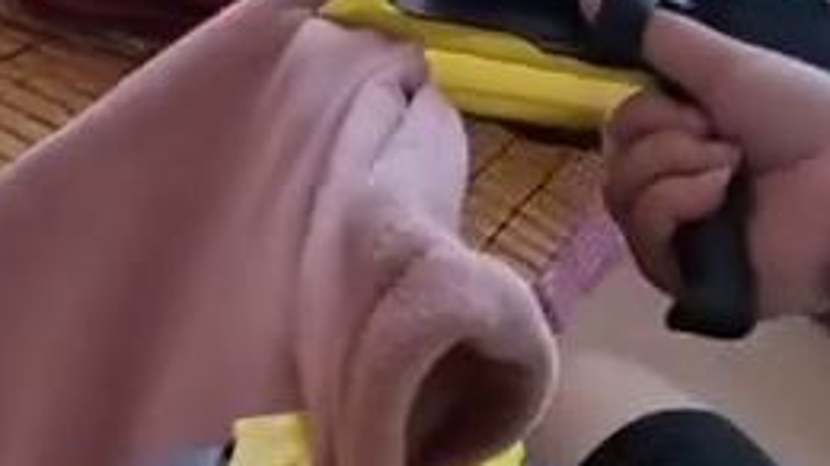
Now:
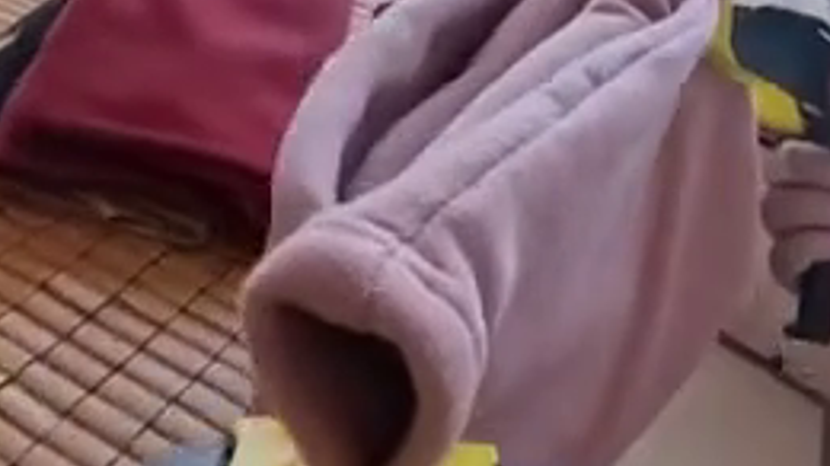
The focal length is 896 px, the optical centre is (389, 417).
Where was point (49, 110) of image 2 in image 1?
out of view
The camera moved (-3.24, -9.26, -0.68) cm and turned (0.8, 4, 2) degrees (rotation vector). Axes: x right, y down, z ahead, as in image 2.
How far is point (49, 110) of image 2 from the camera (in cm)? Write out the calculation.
Same point in image 1: out of view, so can't triangulate
Depth ≈ 47.8 cm
